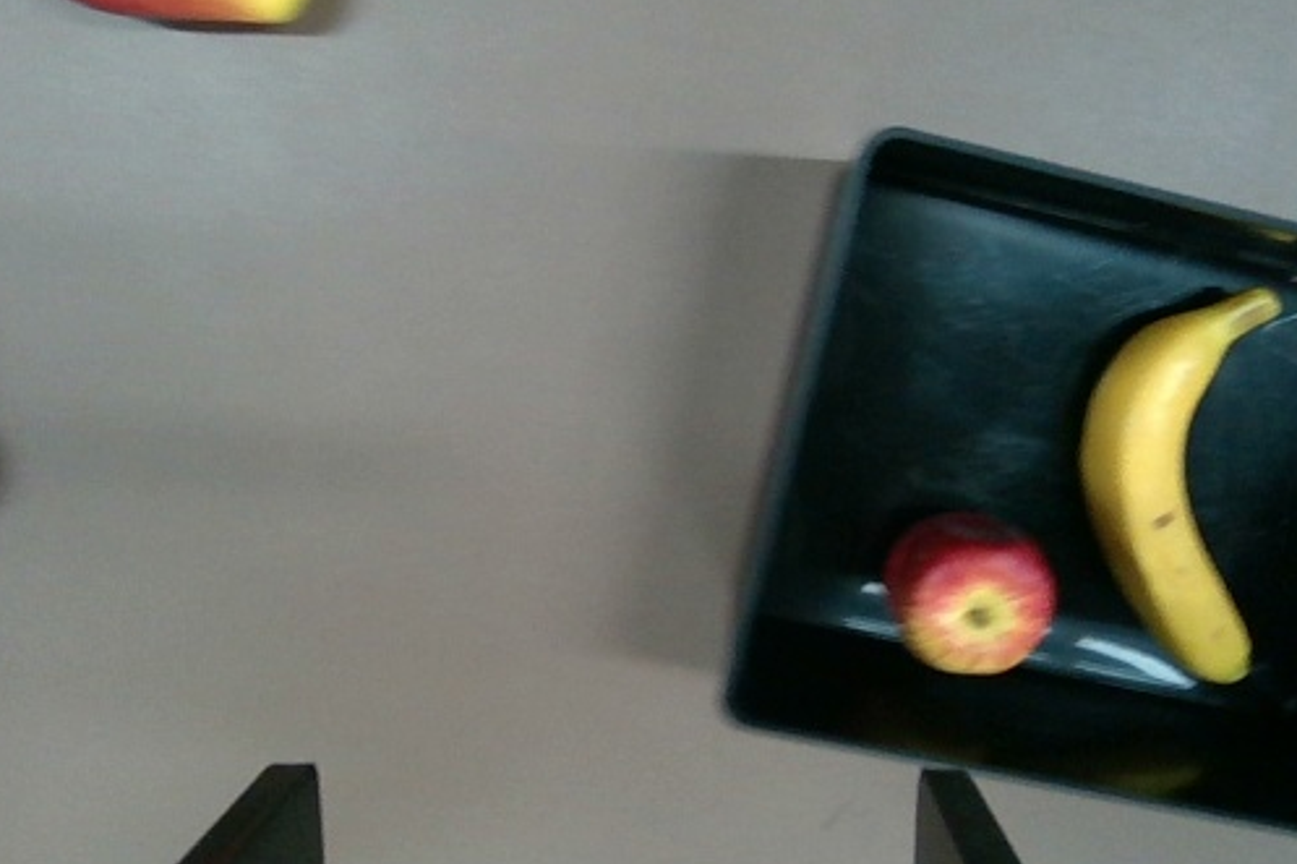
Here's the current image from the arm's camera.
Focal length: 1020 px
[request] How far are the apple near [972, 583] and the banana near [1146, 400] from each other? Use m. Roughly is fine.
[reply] 0.11 m
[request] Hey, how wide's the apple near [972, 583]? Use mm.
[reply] 72 mm
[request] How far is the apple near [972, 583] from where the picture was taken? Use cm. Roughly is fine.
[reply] 44 cm
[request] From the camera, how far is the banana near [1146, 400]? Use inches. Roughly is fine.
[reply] 18 in
